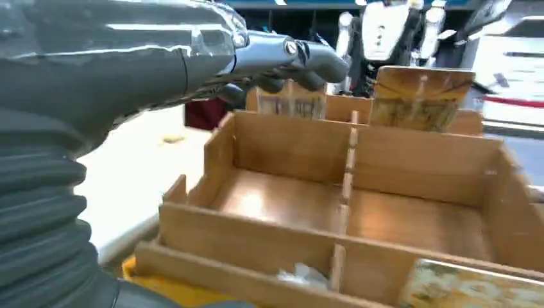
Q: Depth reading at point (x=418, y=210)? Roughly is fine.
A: Approximately 7 inches.
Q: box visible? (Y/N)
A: Y.
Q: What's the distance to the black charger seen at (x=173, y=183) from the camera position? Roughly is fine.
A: Not in frame.
